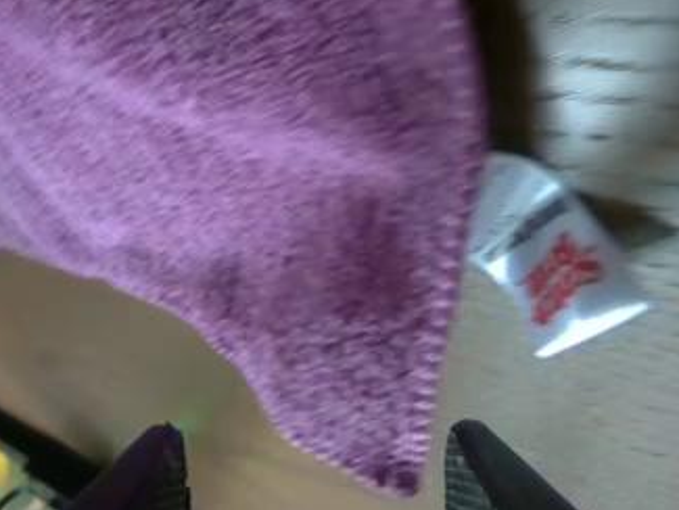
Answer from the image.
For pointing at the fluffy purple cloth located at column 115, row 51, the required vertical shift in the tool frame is up.
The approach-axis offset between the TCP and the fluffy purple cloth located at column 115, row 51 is 3.7 cm.
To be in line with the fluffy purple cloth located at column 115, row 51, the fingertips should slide 3.1 cm left.
